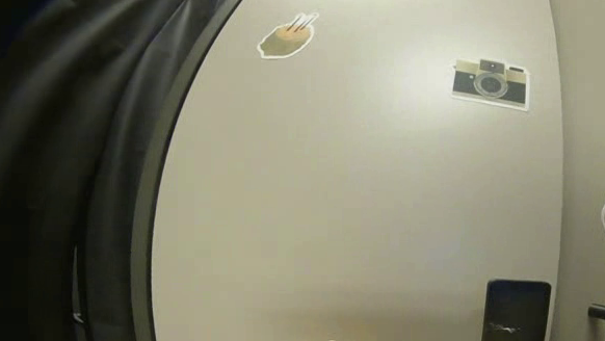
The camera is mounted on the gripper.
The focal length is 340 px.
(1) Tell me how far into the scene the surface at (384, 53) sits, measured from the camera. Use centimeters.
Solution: ~19.1 centimeters
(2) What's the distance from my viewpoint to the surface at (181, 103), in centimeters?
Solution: ~21.5 centimeters
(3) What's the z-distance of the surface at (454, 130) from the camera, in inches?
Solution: ~6.4 inches
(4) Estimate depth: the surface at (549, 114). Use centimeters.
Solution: ~15.4 centimeters
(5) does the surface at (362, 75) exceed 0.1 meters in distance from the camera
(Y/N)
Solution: Y
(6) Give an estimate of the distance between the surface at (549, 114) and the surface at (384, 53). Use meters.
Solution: ~0.108 meters
